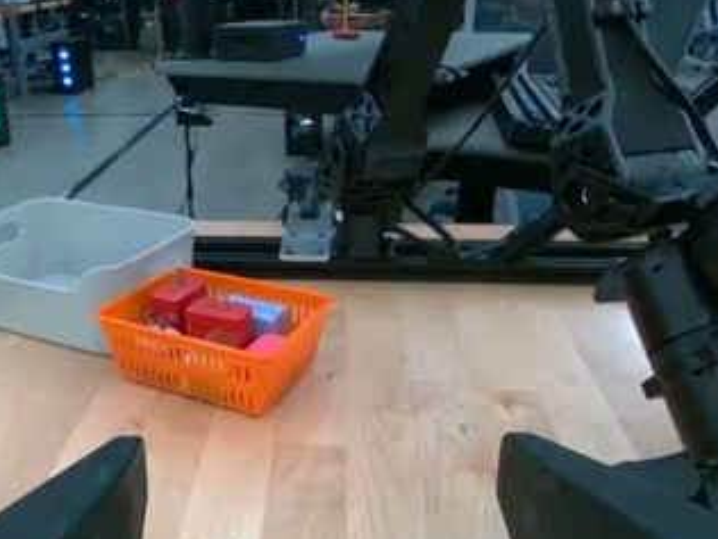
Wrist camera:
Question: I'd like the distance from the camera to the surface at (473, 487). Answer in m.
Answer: Roughly 0.451 m

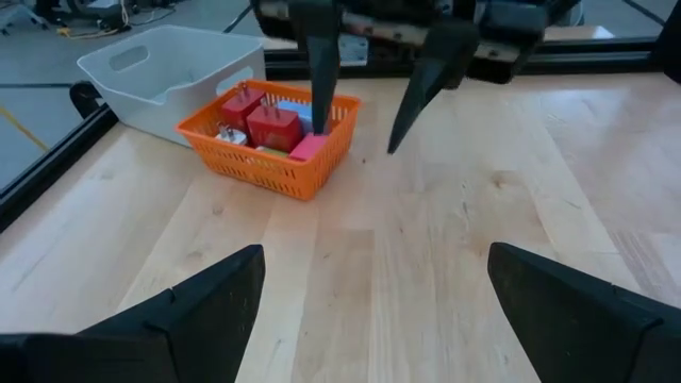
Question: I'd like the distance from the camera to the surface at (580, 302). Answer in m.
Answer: Roughly 0.070 m

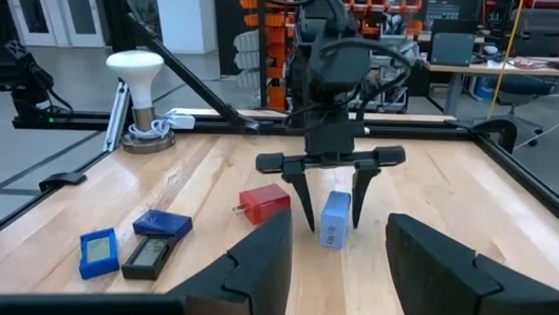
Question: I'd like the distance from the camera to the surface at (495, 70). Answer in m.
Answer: Roughly 1.980 m

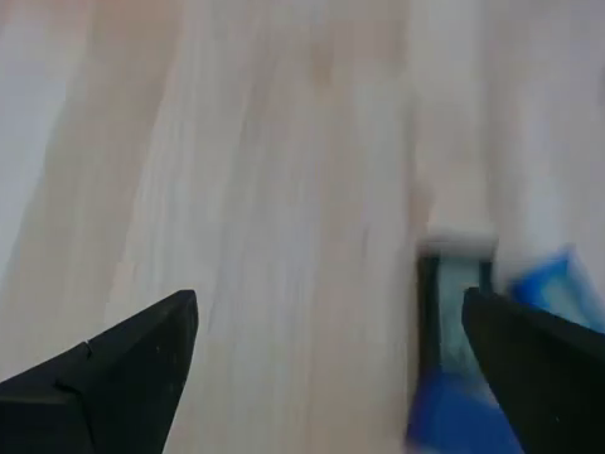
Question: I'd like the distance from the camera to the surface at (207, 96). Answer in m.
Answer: Roughly 0.229 m

